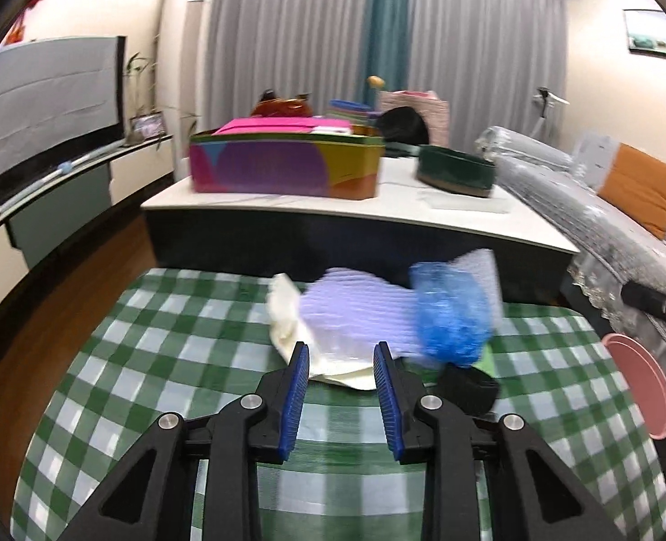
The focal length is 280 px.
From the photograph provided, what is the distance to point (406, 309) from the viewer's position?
25.0cm

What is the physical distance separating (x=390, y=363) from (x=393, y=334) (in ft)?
0.44

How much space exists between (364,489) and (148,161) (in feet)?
5.41

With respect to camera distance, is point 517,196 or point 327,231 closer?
point 327,231

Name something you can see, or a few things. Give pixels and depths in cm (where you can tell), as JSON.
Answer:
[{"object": "dark green bowl", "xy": [456, 170], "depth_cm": 37.0}, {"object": "green checked tablecloth", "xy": [162, 346], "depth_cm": 23.7}, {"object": "colourful box", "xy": [284, 166], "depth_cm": 29.5}, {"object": "blue plastic wad", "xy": [450, 314], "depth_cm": 20.9}, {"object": "black ring", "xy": [468, 387]}, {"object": "white coffee table", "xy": [387, 203], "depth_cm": 31.5}]

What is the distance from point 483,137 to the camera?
146.0cm

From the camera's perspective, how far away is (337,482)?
0.15 metres

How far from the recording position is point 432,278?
0.24 m

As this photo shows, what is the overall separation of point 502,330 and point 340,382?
0.21 meters

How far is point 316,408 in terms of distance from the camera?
0.20 m

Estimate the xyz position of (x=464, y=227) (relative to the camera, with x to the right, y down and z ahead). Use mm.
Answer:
(143, -48, 278)

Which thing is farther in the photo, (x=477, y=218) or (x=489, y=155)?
(x=489, y=155)

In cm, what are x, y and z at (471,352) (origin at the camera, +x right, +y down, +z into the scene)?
(11.2, 6.6, 19.7)

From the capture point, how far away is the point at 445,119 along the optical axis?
0.71 m

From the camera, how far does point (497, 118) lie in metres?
1.68

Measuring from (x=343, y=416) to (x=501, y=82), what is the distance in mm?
2437

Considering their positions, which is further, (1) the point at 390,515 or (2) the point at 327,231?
(2) the point at 327,231

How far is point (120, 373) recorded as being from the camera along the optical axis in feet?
0.66
